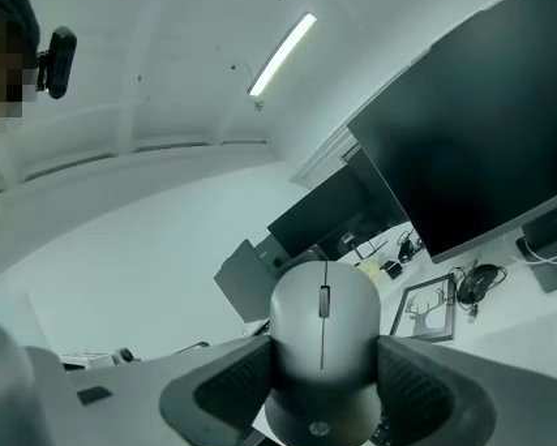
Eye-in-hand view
> Depth to the grey mouse seen at (324, 334), please.
Roughly 0.08 m from the viewpoint.
> What distance is pixel (316, 97) from the camera at?
3.12 m or so.
> How far is it from pixel (277, 181) over to pixel (316, 97)?
1.66 m or so.
> Which sits further from the lens, pixel (245, 230) or pixel (277, 181)?
Pixel (277, 181) sits farther back.
> Quick one: depth of pixel (161, 151)?
Its depth is about 2.72 m.
> Give the depth of pixel (328, 387) relative to the camera.
That's 0.07 m.
> Looking at this photo, what's the depth of pixel (240, 232)?
The camera is 2.59 m from pixel (240, 232).
